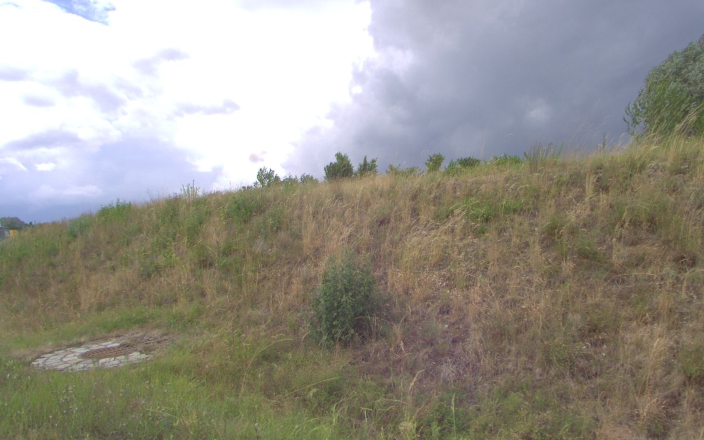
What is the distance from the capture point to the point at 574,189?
790 cm

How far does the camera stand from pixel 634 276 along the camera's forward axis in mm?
5719

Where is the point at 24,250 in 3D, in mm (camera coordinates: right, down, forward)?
(-13248, 1214, 19261)

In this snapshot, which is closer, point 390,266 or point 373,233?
point 390,266

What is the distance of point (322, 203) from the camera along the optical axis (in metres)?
10.6

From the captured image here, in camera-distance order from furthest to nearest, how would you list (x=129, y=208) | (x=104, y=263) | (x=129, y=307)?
(x=129, y=208) > (x=104, y=263) > (x=129, y=307)

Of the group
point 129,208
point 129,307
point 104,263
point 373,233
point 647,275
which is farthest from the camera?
point 129,208

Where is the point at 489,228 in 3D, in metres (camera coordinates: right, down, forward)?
(2.32, 0.14, 7.76)

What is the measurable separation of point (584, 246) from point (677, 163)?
2.62m

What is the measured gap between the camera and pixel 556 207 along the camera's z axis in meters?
7.53

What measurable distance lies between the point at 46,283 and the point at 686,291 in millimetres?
15417

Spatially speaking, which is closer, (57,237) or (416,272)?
(416,272)

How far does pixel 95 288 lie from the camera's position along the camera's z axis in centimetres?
1131

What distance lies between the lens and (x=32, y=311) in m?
11.6

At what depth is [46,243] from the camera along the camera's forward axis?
19265 millimetres

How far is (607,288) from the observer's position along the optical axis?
18.7ft

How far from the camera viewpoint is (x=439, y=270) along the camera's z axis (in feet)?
24.1

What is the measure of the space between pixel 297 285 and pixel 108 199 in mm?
14910

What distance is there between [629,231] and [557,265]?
3.68 ft

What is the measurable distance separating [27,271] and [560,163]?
17.0 m

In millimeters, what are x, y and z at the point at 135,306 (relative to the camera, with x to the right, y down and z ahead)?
(-4277, 1656, 9247)

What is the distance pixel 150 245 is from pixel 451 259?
29.6ft

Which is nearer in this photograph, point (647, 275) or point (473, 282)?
point (647, 275)
